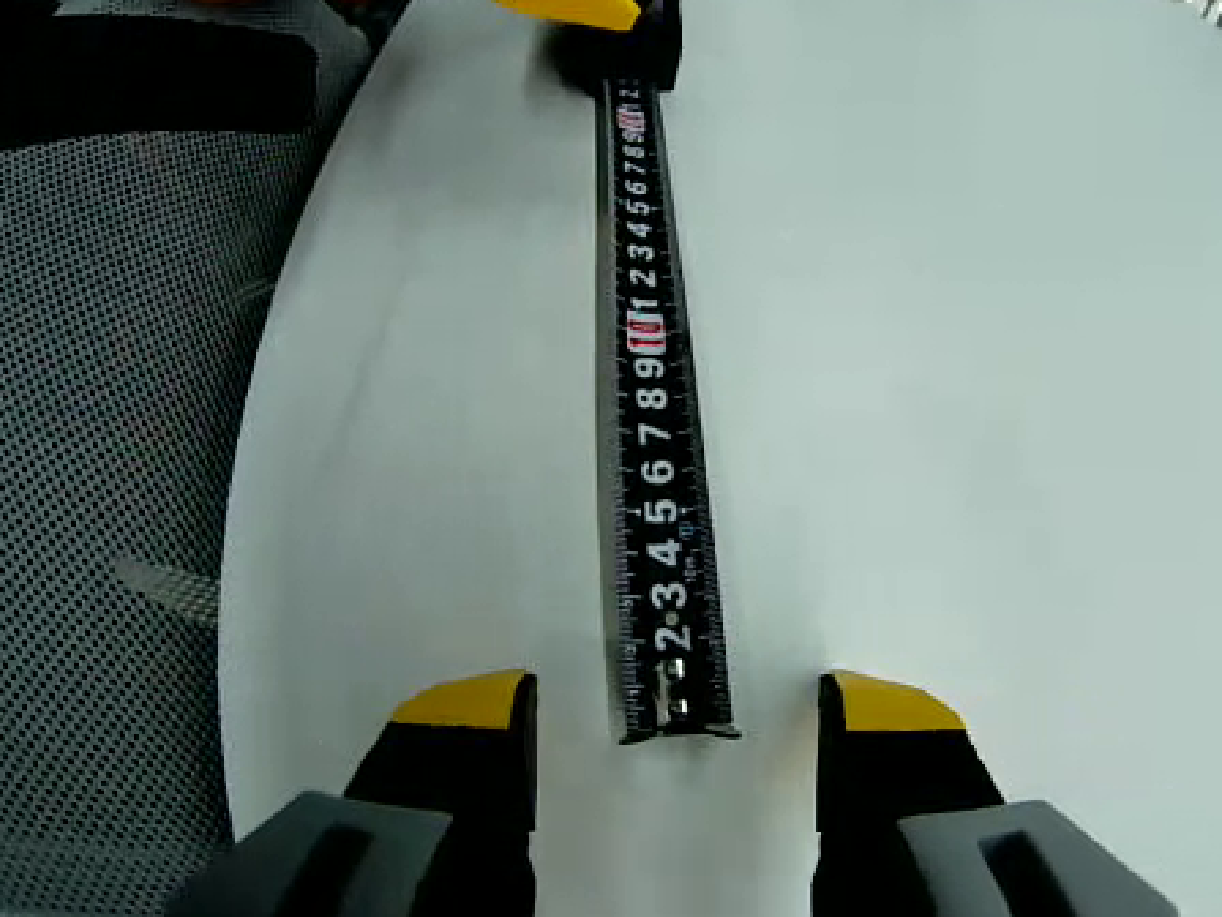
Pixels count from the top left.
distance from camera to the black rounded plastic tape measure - 11 cm
